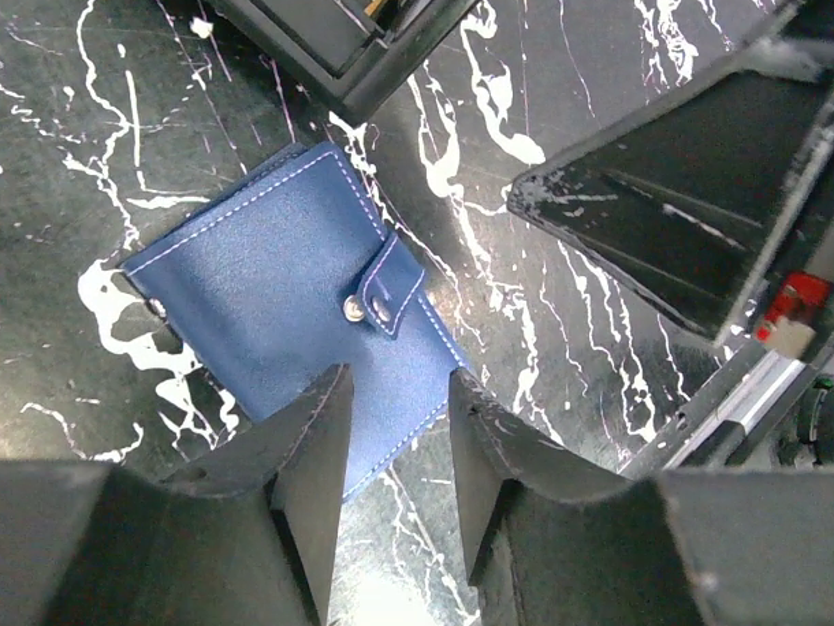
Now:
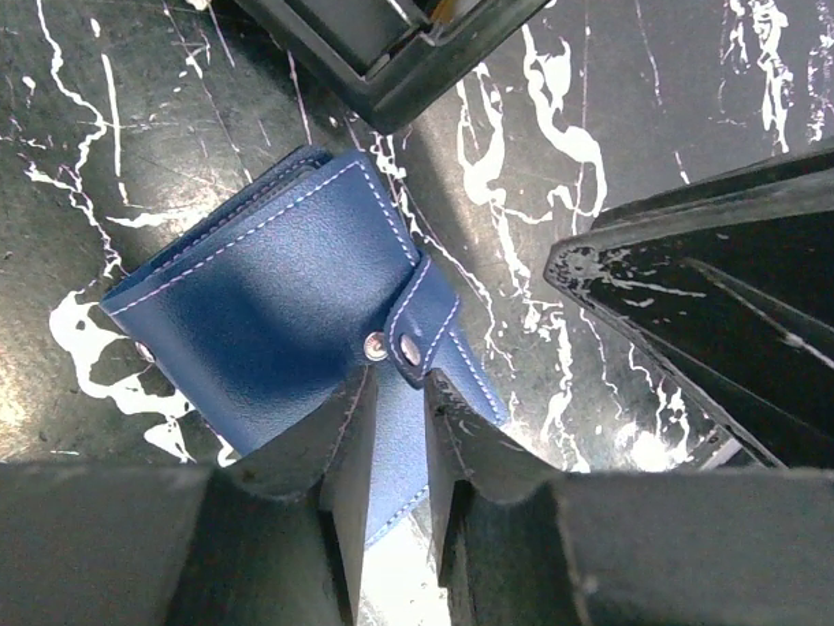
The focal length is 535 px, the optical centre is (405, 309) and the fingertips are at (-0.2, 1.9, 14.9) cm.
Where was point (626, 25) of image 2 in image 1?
[557, 52]
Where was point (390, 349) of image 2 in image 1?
[366, 311]
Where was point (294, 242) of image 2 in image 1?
[281, 215]
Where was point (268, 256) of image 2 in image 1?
[260, 225]
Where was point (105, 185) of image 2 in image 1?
[127, 173]
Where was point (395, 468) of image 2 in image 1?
[377, 418]
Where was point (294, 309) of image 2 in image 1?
[282, 273]
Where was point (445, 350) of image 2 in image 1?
[414, 315]
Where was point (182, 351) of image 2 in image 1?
[188, 306]
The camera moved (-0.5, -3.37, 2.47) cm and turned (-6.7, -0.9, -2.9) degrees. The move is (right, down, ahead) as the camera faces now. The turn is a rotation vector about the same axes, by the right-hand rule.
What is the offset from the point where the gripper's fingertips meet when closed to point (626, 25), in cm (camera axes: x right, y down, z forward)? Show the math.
Same point in image 1: (557, 52)
Lens distortion: small
Corrected for the turn = (557, 52) rotated by (6.7, 0.9, 2.9) degrees = (592, -22)
Disparity in y = -22 − 25 = -47 px
Pixels from centre = -22 − 309 = -331 px
Depth = (focal length × move down − pixels from centre × move ahead) ÷ disparity = (535 × (-3.37) − (-331) × 2.47) ÷ (-47) = (-1802.95 − (-817.57)) ÷ (-47) = -985.38 ÷ (-47) = 21.0 cm
Right of the camera ≈ 8.8 cm
Down from the camera ≈ -11.4 cm
From the fingertips = (right, down, depth) − fingertips = (8.8, -11.4, 21.0) − (-0.2, 1.9, 14.9) = (9.0, -13.3, 6.1) cm
Between the fingers? no
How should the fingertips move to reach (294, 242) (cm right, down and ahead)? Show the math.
Same point in image 1: (281, 215)
Lens distortion: small
Corrected for the turn = (281, 215) rotated by (6.7, 0.9, 2.9) degrees = (293, 143)
Disparity in y = 143 − 242 = -99 px
Pixels from centre = 143 − 309 = -166 px
Depth = (focal length × move down − pixels from centre × move ahead) ÷ disparity = (535 × (-3.37) − (-166) × 2.47) ÷ (-99) = (-1802.95 − (-410.02)) ÷ (-99) = -1392.93 ÷ (-99) = 14.1 cm
Right of the camera = (x − centre x) × depth ÷ focal length = (294 − 405) × 14.1 ÷ 535 = -2.9 cm
Down from the camera = (y − centre y) × depth ÷ focal length = (242 − 309) × 14.1 ÷ 535 = -1.8 cm
From the fingertips = (right, down, depth) − fingertips = (-2.9, -1.8, 14.1) − (-0.2, 1.9, 14.9) = (-2.7, -3.7, -0.8) cm
Between the fingers? no
